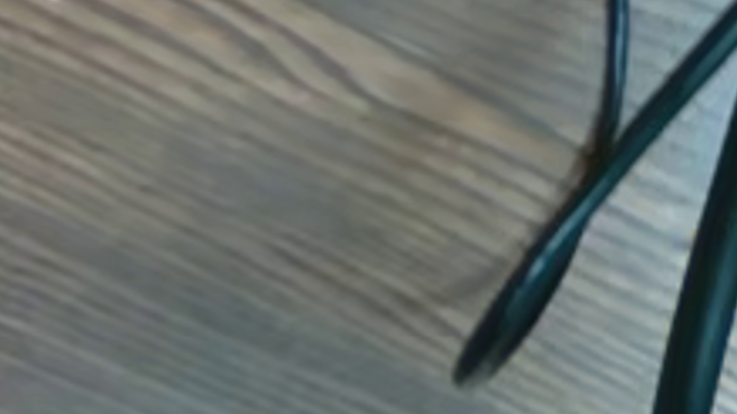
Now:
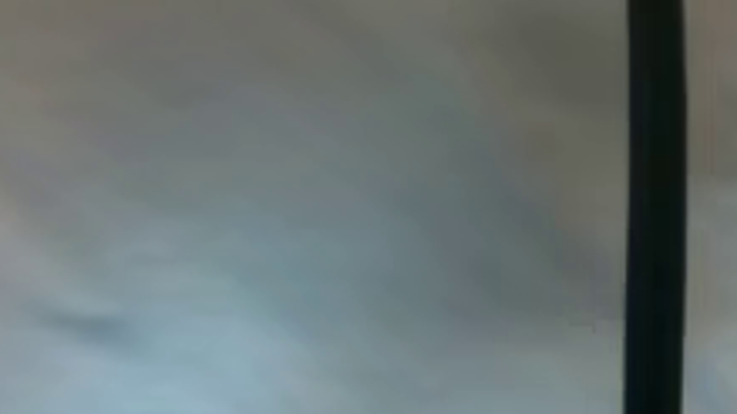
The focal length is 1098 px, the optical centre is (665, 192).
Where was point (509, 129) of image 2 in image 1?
[144, 291]
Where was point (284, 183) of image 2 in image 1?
out of view
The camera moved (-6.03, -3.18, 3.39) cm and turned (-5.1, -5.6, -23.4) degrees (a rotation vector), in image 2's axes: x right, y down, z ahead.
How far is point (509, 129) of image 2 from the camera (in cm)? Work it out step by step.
In image 1: (144, 291)
Lens distortion: small
With the camera's turn undone = (144, 291) rotated by (5.1, 5.6, 23.4) degrees = (288, 8)
Disparity in x = 288 − 509 = -221 px
Pixels from centre = 288 − 665 = -377 px
Depth = (focal length × move right − pixels from centre × move ahead) / disparity = (1098 × (-6.03) − (-377) × 3.39) / (-221) = (-6620.94 − (-1278.03)) / (-221) = -5342.91 / (-221) = 24.2 cm
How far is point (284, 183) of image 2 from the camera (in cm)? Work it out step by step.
In image 1: out of view, so can't triangulate
Depth ≈ 24.2 cm
